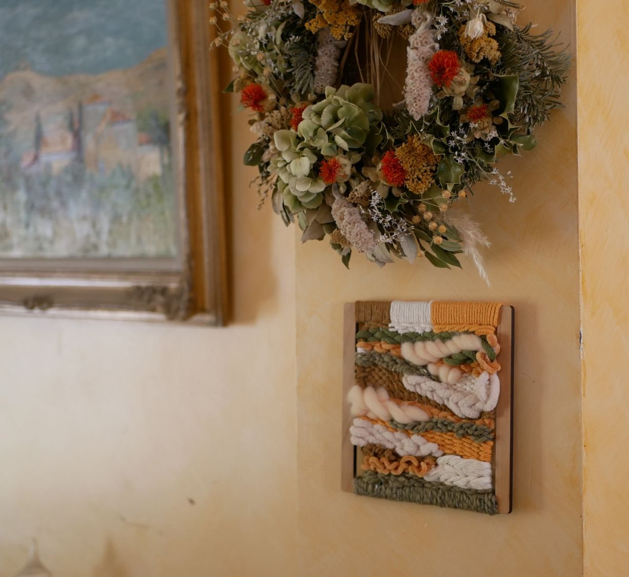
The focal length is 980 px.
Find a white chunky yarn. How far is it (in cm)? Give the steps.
Location: (458, 393)
Edge pixels: (404, 386), (497, 397)
Size in the image = √((497 − 404)² + (397 − 386)²) = 94 px
Real size ≈ 10.9 cm
Depth = focal length × real size ÷ size in the image = 980 × 10.9 ÷ 94 = 113.6 cm
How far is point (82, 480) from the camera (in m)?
1.704
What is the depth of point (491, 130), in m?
1.050
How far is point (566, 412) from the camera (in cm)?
111.6
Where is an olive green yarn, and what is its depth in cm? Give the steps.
Location: (424, 492)
Edge pixels: (355, 481), (497, 504)
Size in the image = √((497 − 355)² + (504 − 481)²) = 144 px
Real size ≈ 17.2 cm
Depth = focal length × real size ÷ size in the image = 980 × 17.2 ÷ 144 = 117.1 cm
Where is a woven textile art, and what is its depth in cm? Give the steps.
Location: (428, 403)
Edge pixels: (420, 303), (437, 504)
Size in the image = √((437 − 420)² + (504 − 303)²) = 202 px
Real size ≈ 23.9 cm
Depth = focal length × real size ÷ size in the image = 980 × 23.9 ÷ 202 = 116.0 cm
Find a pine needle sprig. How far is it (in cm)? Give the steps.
Location: (534, 73)
Edge pixels: (529, 25), (539, 123)
Size in the image = √((539 − 529)² + (123 − 25)²) = 99 px
Real size ≈ 10.7 cm
Depth = focal length × real size ÷ size in the image = 980 × 10.7 ÷ 99 = 105.9 cm
